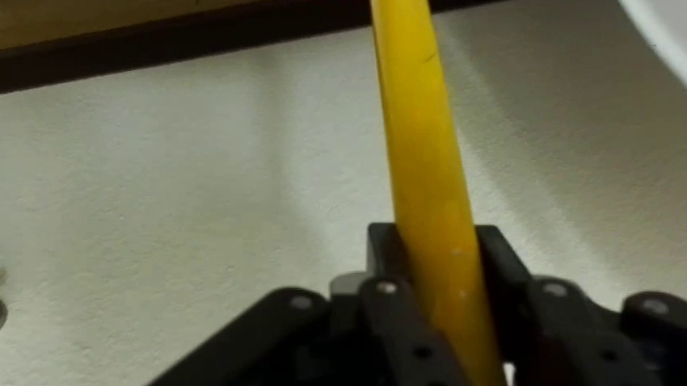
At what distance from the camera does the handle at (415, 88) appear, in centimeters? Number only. 17.6
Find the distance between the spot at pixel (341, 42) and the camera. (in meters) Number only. 0.856
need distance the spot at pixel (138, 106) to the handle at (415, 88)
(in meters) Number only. 0.714
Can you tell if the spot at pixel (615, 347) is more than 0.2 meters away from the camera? No.
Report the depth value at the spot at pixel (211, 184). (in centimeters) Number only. 71.9
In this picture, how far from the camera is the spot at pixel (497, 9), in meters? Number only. 0.866
